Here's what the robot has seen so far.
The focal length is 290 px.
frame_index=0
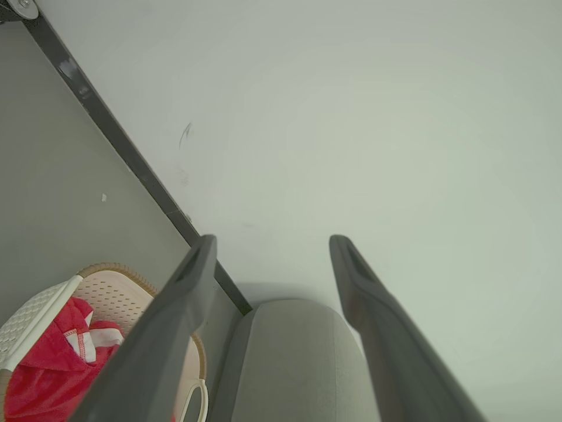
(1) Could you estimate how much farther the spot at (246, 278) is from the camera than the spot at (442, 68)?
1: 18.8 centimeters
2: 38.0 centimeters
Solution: 2
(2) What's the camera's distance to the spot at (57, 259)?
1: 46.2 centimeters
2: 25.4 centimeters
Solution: 1
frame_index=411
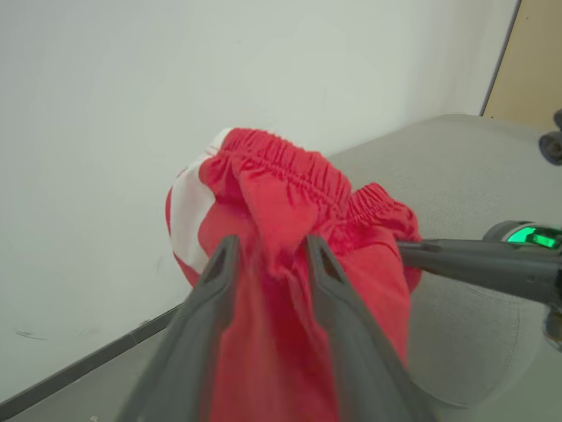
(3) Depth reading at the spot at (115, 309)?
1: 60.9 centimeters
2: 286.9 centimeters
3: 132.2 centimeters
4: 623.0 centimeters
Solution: 1
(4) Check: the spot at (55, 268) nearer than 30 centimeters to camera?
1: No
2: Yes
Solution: 1
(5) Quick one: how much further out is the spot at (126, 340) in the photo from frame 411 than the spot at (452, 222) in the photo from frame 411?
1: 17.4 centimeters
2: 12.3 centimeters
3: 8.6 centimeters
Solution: 1
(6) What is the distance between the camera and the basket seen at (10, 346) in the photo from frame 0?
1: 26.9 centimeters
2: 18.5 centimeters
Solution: 1
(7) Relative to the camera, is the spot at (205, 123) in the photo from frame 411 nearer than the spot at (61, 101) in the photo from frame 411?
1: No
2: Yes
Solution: 1
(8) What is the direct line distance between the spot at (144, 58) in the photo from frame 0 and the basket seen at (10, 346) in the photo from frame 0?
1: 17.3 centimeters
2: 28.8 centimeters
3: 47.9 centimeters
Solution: 3
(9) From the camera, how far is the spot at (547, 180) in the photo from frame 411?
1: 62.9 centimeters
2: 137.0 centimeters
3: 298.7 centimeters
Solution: 1
